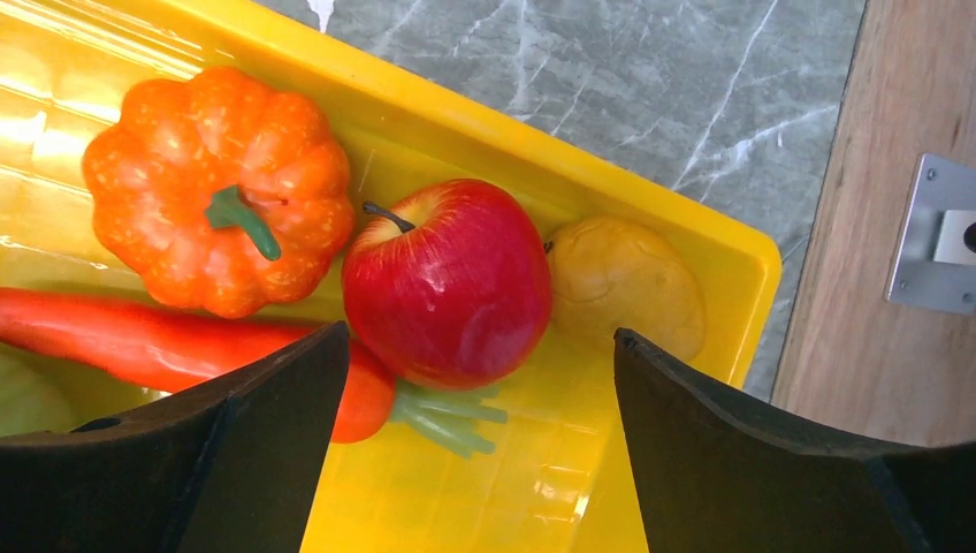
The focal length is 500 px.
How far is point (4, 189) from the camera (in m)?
0.176
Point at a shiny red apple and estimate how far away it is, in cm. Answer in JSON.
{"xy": [449, 282], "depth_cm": 16.4}
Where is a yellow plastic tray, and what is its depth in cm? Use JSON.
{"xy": [645, 196], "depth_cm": 19.2}
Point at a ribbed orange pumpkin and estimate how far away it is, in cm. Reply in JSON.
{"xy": [220, 186], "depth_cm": 15.2}
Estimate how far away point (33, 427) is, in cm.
14.3
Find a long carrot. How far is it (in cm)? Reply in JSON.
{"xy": [138, 339], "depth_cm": 16.9}
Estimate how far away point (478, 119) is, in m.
0.165
